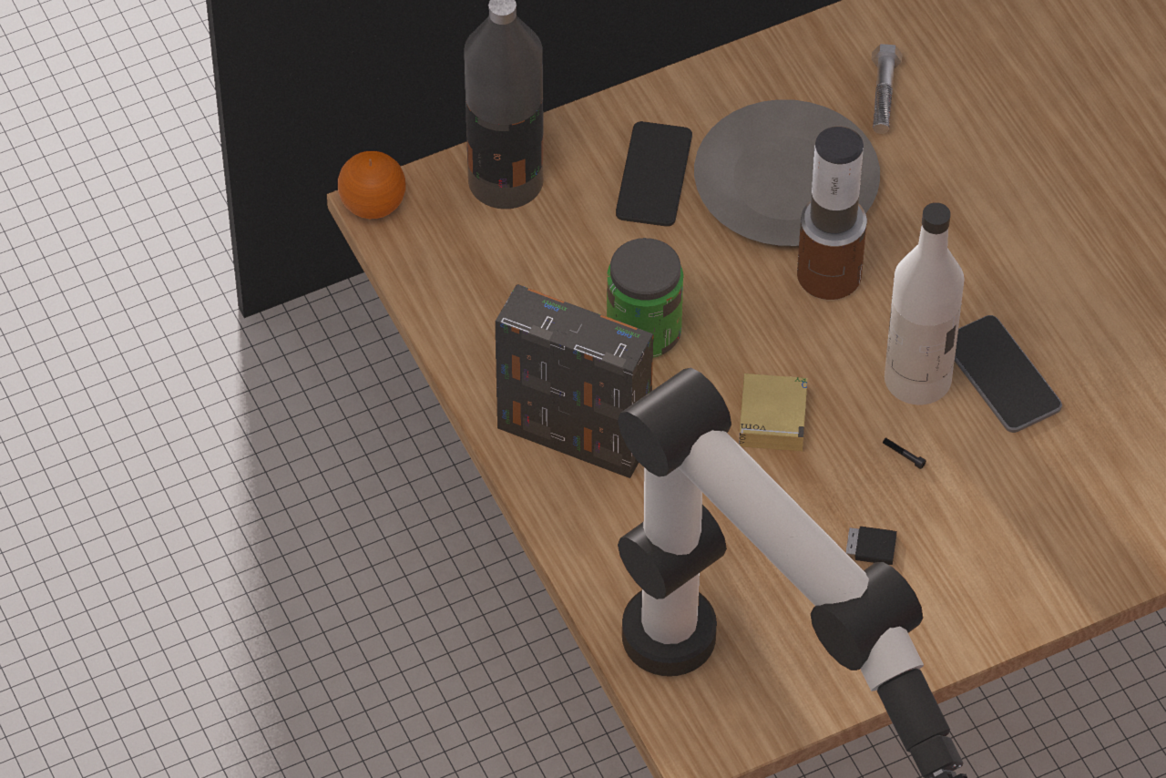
does the spot at [18, 727] sit further than 3 meters away from the lens
Return JSON.

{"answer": true}

Which sits in front relative to the camera, the can at [831, 258] or the spot at [89, 272]? Return JSON.

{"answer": "can at [831, 258]"}

How far apart are the spot at [580, 663] and the can at [831, 258] in real space, point to point in meters? Return JSON.

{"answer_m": 0.77}

For this image, determine the depth of the bottle at [925, 314]. (in meters) Return JSON.

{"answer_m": 4.68}

The box at [569, 377] is how far from the camera in meters? Return JSON.

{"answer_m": 4.65}

